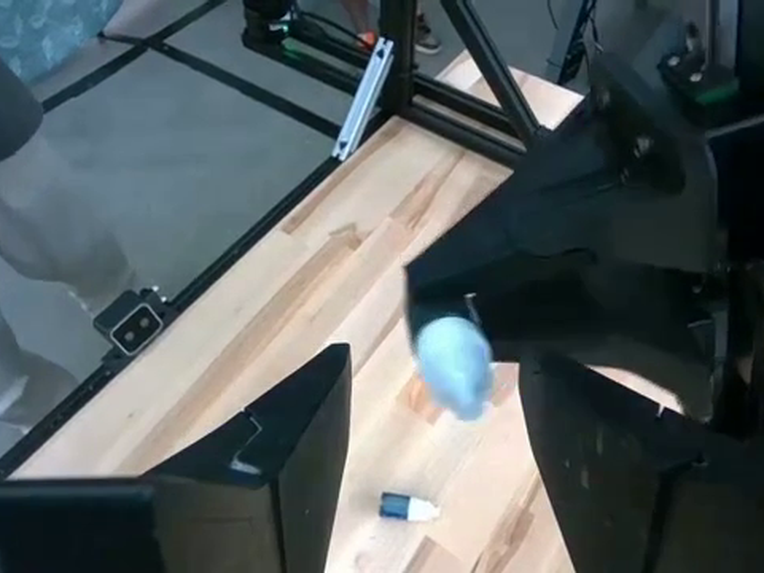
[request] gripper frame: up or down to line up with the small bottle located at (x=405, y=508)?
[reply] down
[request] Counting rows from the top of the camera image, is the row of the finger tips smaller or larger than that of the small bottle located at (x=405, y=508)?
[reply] smaller
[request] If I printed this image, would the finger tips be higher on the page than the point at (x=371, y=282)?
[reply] no
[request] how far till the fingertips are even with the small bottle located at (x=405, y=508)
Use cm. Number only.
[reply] 23.3
